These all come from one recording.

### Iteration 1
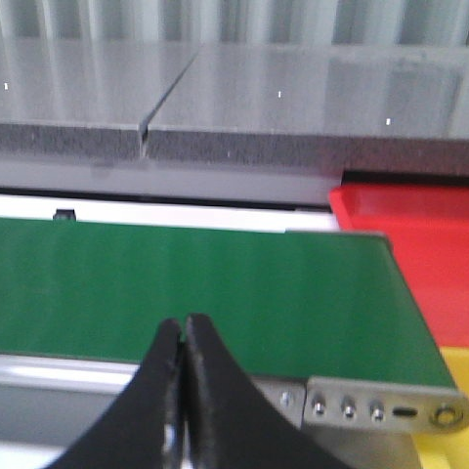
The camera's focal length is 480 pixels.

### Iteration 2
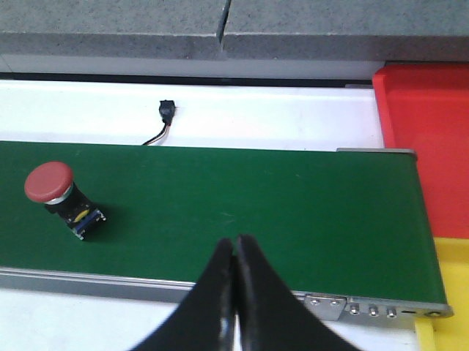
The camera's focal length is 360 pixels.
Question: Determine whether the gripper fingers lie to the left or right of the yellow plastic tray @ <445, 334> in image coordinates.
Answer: left

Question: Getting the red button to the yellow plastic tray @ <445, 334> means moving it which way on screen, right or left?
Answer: right

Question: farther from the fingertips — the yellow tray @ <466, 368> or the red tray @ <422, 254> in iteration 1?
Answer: red tray

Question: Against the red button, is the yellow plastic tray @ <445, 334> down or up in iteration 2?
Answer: down

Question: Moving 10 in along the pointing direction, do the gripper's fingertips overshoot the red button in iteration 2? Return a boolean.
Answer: True

